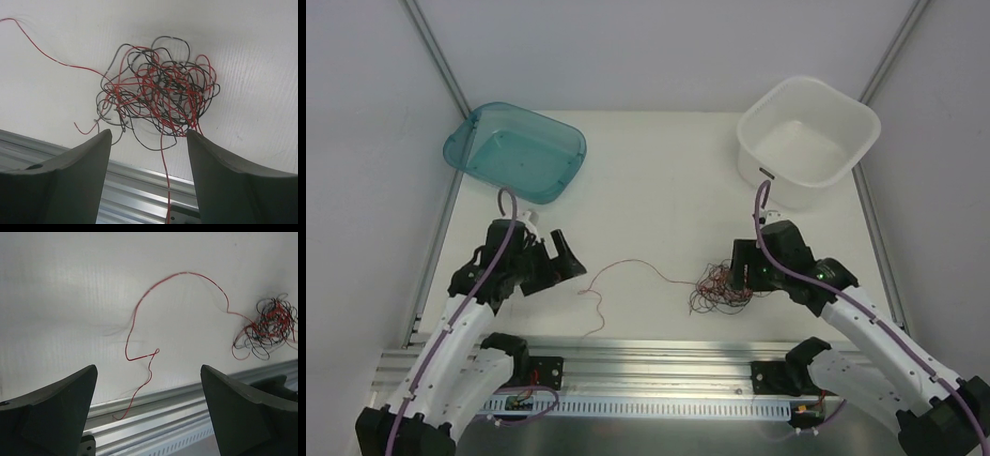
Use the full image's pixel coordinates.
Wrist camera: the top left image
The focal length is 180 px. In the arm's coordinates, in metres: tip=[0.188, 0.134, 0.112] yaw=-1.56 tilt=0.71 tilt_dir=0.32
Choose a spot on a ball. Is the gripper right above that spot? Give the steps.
Ball: pixel (158, 100)
Where the gripper would land: (169, 109)
Gap right in the image ≈ -0.014 m
Gap up in the image ≈ 0.013 m
Image right, in the arm's axes = (cos(yaw), sin(yaw)) = (cos(-1.56), sin(-1.56)) = (0.011, -1.000)
Image up, in the arm's axes = (-sin(yaw), cos(yaw)) = (1.000, 0.011)
Move = gap right × image right + gap up × image up = -0.014 × (0.011, -1.000) + 0.013 × (1.000, 0.011) = (0.013, 0.014) m
Target = tip + move = (0.188, 0.134) + (0.013, 0.014) = (0.201, 0.148) m
Distance to move = √(0.013² + 0.014²) = 0.019 m
Lined up (within 0.02 m)? 0.019 < 0.02, so yes
